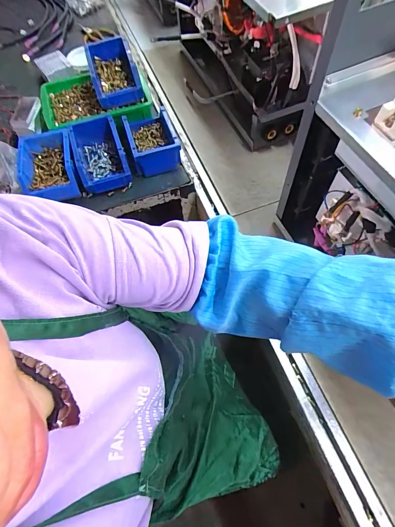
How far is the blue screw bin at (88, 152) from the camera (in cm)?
65.6
